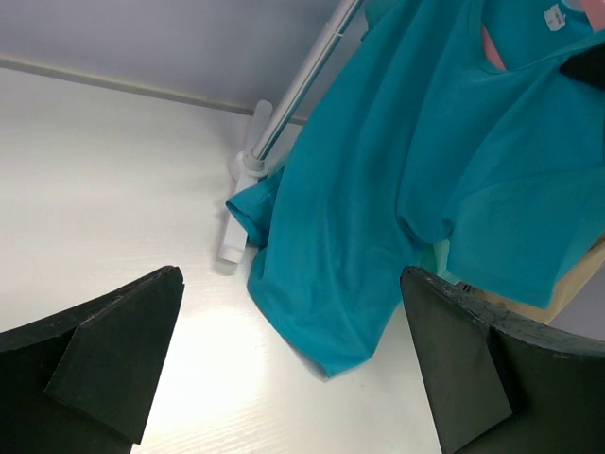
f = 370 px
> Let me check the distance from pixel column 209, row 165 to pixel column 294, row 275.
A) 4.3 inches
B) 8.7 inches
B
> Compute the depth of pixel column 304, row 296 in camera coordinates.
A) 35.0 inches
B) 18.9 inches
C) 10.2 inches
B
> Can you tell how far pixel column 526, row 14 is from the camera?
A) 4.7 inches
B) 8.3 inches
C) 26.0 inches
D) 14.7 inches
D
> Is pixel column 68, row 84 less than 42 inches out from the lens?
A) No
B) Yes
B
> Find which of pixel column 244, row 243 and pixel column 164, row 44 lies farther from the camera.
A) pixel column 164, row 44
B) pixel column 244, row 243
A
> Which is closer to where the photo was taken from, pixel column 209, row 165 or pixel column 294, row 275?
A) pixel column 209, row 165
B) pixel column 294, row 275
B
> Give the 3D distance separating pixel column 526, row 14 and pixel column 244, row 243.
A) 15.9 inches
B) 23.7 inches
A
